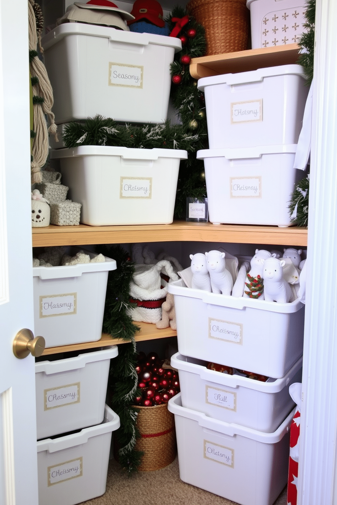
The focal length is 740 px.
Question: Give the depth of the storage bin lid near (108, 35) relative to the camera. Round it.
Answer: 219 centimeters

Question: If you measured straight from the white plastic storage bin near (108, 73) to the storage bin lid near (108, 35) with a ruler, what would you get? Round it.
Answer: 11 centimeters

